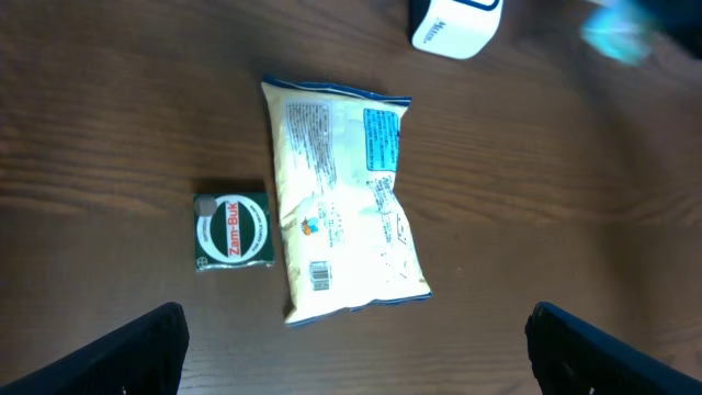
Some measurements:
Query: What is the distance between the camera and the small green box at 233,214 in millimeters? Answer in a sentence.
Result: The estimated depth of the small green box from the camera is 295mm.
Query: Where is the small green box left-right relative to the gripper fingers, and how far in millimeters? Answer in a sentence.
Result: Laterally, the small green box lies away from the gripper tips by 100mm left.
Query: Please say distance from gripper finger tip until the packet at 352,261. Use millimeters. Answer in a sentence.
Result: The distance separating the packet at 352,261 from the fingertips is 209mm.
